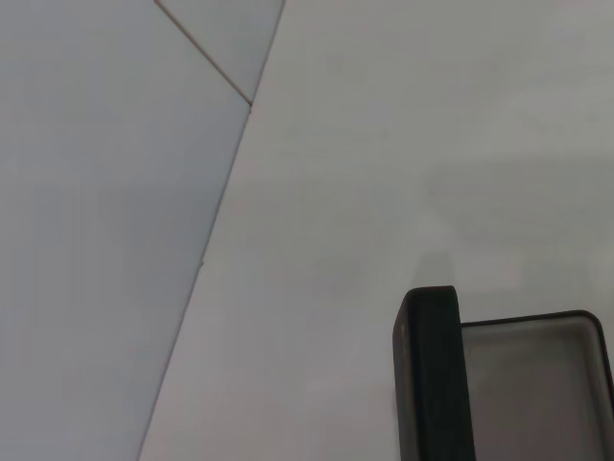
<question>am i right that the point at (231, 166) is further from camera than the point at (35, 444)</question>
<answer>Yes.</answer>
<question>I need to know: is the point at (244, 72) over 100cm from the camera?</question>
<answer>No.</answer>
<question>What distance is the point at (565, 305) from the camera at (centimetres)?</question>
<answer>It's roughly 29.5cm from the lens.</answer>
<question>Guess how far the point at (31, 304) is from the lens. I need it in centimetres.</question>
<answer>That's 30.9cm.</answer>
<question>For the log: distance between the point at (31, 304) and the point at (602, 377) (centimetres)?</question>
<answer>Approximately 28.4cm.</answer>
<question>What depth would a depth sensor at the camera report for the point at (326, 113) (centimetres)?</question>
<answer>The camera is 43.6cm from the point at (326, 113).</answer>
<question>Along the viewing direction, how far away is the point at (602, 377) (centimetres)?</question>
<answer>Somewhere near 27.1cm.</answer>
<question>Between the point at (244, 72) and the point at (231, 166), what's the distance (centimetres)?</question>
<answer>Looks like 7.5cm.</answer>
